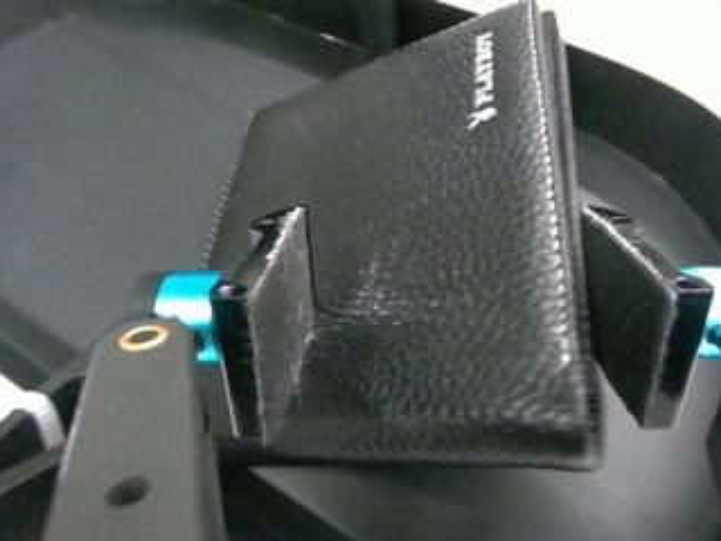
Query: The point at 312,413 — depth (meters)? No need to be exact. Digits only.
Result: 0.09
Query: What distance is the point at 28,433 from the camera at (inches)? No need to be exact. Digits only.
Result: 3
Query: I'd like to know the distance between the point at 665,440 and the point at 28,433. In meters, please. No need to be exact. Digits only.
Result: 0.13
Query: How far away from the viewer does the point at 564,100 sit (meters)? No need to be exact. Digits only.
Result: 0.11
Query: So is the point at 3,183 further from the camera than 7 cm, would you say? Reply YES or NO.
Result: YES.
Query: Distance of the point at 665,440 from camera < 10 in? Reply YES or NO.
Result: YES.
